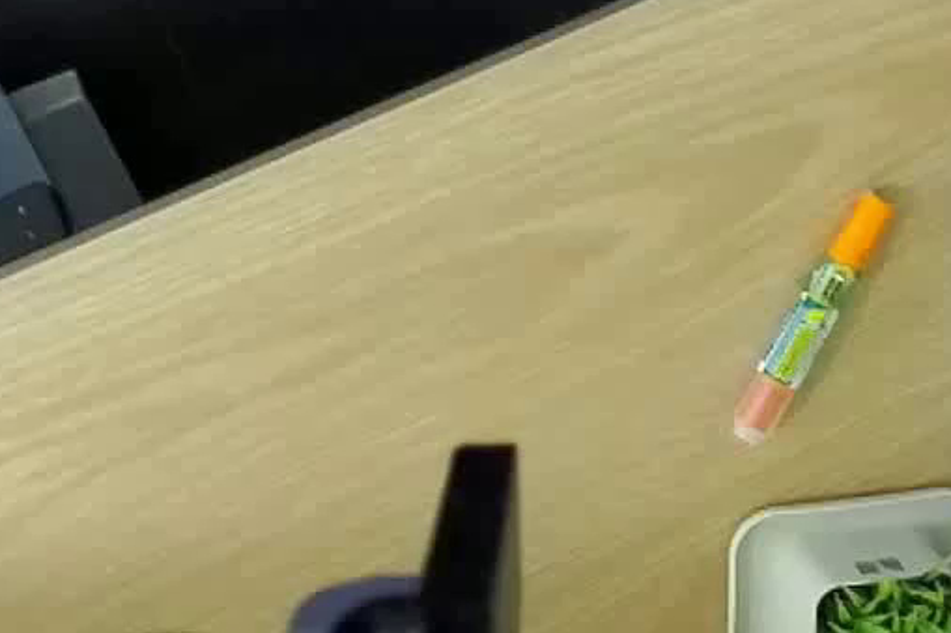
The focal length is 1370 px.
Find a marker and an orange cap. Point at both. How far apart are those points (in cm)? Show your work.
Marker: pixel (815, 310), depth ≈ 65.9 cm
Orange cap: pixel (856, 241), depth ≈ 65.0 cm
Gap across the image ≈ 3.8 cm
Depth gap = 65.9 − 65.0 = 0.9 cm
Distance = √(gap across the image² + depth gap²) = √(3.8² + 0.9²) = 3.9 cm
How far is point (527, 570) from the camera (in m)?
0.681
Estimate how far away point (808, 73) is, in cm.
63.0
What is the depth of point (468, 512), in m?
0.136
